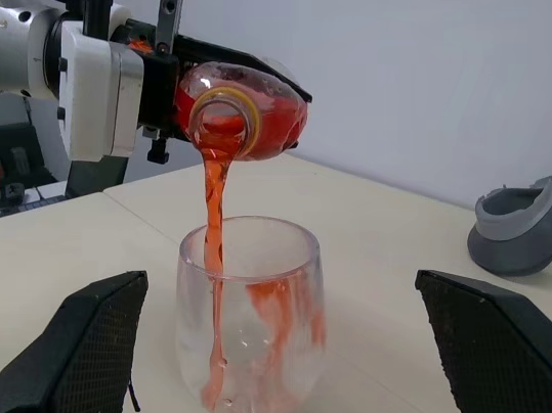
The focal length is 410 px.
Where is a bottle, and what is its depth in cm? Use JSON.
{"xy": [238, 110], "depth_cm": 17.4}
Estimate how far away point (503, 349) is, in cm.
7.0
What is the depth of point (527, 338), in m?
0.065
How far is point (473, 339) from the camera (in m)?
0.079
